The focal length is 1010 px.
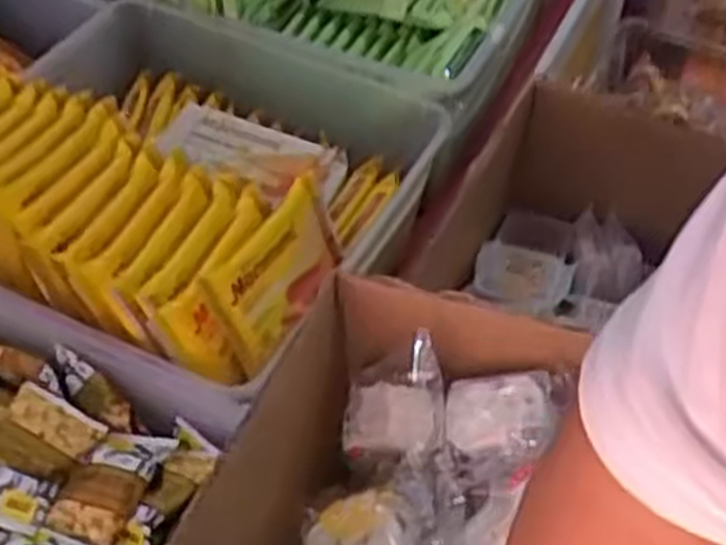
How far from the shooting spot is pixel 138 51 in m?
0.84

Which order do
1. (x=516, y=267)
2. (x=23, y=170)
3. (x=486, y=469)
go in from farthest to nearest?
(x=516, y=267)
(x=23, y=170)
(x=486, y=469)

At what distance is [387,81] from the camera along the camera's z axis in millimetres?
761

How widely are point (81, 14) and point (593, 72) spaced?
74.1 centimetres

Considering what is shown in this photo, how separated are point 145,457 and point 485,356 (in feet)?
0.64

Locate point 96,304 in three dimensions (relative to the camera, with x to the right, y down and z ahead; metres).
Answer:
(-0.154, 0.018, 0.598)

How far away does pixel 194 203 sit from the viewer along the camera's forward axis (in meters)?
0.64

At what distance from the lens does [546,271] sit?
0.90m

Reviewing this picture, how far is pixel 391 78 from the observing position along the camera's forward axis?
75.9 cm

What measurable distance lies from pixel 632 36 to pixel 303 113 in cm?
63.9

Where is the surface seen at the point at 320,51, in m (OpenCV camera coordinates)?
(-0.032, -0.171, 0.781)

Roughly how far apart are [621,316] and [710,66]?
1155 mm

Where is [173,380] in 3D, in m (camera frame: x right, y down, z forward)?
(-0.107, 0.061, 0.583)

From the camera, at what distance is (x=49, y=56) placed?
860 mm

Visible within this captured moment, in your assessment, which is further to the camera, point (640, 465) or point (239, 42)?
point (239, 42)

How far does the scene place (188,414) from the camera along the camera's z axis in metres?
0.59

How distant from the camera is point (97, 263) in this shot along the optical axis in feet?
1.94

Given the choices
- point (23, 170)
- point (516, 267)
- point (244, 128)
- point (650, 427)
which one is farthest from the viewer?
point (516, 267)

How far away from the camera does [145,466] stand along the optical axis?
21.99 inches

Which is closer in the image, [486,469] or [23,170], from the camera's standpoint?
[486,469]

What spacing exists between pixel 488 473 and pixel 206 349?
0.19m

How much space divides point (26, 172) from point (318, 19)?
34.4 cm

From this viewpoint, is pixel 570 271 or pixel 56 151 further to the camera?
pixel 570 271
